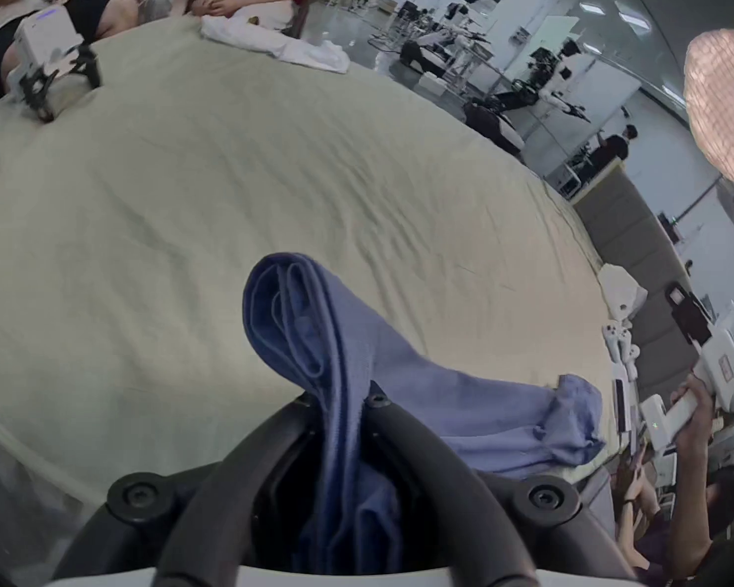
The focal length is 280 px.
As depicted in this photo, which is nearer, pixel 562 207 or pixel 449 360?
pixel 449 360

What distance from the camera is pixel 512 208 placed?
2.191 feet

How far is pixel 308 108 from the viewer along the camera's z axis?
44.4cm

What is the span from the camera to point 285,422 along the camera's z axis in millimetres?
80

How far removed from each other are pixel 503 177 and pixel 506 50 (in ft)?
17.839

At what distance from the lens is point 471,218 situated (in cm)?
51.7

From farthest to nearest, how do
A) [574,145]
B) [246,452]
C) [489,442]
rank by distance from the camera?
1. [574,145]
2. [489,442]
3. [246,452]

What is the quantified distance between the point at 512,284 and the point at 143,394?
0.555 meters

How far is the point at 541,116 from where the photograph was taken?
8.646ft

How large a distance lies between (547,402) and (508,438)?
11.4 cm

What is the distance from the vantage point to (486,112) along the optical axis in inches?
82.30

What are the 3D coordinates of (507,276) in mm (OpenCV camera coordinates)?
(264, -27, 489)

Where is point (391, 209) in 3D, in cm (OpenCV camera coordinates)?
(3.8, -12.4, 40.4)

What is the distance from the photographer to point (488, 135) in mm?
2205

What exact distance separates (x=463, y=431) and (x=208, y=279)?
29.4cm

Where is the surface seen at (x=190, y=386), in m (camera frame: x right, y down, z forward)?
(-0.138, 0.078, 0.188)

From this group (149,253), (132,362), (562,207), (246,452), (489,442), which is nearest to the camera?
(246,452)

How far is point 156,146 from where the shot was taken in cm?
25.5

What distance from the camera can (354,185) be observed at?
0.391 meters

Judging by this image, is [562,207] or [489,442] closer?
[489,442]

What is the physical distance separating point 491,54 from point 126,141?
4.409 metres

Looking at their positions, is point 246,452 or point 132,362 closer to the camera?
point 246,452

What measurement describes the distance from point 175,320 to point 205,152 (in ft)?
0.750
